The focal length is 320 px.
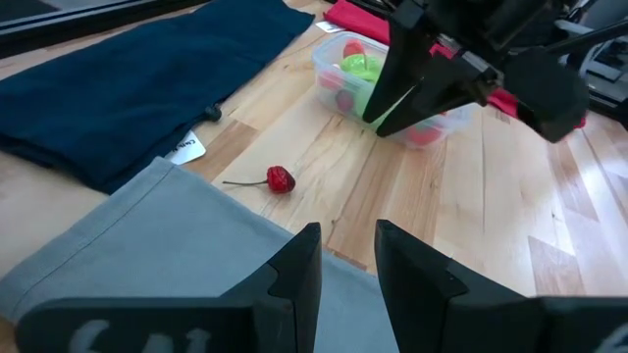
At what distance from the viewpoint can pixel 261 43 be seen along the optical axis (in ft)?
1.349

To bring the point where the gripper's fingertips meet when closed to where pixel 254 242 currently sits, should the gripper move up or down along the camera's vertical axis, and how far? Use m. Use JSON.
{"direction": "down", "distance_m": 0.021}

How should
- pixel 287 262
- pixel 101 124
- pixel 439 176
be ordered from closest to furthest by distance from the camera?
1. pixel 287 262
2. pixel 101 124
3. pixel 439 176

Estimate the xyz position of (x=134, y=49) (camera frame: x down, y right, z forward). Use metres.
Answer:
(-0.132, -0.184, 0.318)

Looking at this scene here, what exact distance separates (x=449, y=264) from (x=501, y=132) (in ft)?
1.394

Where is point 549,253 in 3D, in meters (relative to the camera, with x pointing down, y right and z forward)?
(0.066, 0.209, 0.282)

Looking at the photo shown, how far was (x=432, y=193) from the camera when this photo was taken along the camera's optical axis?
11.73 inches

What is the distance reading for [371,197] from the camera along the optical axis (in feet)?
0.897

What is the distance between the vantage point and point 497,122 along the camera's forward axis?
0.446 metres

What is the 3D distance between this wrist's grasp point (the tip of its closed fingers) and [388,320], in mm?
106

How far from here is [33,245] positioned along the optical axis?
0.174m

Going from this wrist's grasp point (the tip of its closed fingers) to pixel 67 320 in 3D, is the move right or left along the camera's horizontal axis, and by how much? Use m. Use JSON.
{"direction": "left", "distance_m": 0.039}

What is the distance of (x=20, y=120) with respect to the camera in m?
0.218

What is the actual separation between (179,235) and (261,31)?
0.335 m

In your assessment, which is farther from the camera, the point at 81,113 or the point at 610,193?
the point at 610,193

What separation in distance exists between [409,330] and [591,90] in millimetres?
771

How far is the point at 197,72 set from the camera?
1.076ft

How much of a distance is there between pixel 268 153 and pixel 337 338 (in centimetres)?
16.1

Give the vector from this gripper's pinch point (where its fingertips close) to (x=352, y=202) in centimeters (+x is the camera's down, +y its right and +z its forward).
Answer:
(0.0, 1.9, 15.3)

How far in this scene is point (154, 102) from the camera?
0.277 meters

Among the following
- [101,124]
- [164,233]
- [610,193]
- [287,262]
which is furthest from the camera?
[610,193]

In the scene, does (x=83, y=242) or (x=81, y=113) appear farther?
(x=81, y=113)

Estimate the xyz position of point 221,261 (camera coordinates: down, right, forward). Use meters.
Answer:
(0.048, -0.056, 0.185)

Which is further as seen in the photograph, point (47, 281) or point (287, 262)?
point (47, 281)

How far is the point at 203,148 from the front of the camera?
0.851ft

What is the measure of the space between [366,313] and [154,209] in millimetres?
142

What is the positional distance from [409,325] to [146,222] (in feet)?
0.545
